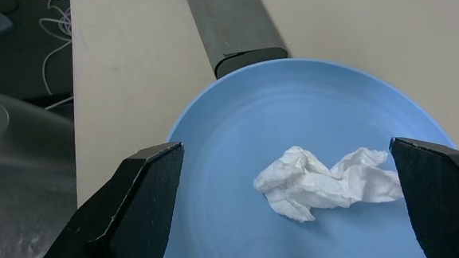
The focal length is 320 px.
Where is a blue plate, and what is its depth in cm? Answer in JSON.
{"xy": [323, 107], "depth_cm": 22.2}
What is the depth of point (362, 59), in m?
0.261
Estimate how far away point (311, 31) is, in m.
0.267
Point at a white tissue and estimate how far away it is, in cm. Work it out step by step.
Pixel: (296, 184)
Edge pixels: (263, 193), (379, 164)
Size in pixels = √((379 - 263)² + (193 - 164)²) = 120 px
Physical size ≈ 6.6 cm
Distance from the camera = focal length × physical size / size in pixels = 320 × 6.6 / 120 = 17.6 cm
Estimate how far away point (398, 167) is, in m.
0.099
